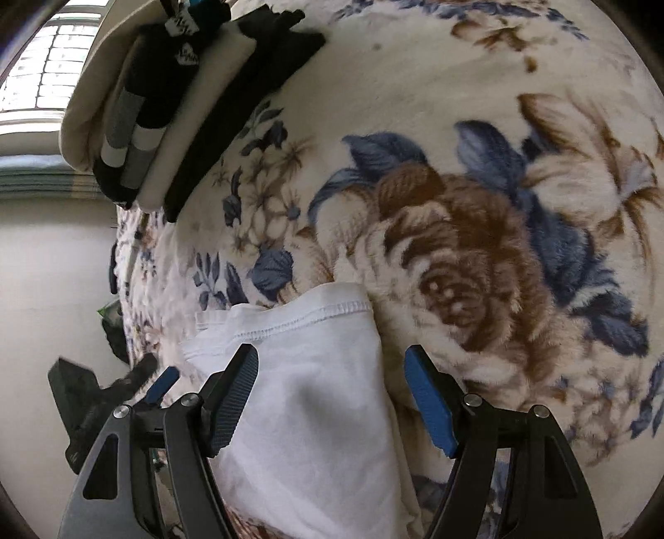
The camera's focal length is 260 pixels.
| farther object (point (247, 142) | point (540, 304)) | point (247, 142) |
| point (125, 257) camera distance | 529 mm |
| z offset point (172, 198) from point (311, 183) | 115 mm |
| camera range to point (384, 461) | 125 mm |
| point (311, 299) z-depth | 159 mm |
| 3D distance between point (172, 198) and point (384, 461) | 388 mm |
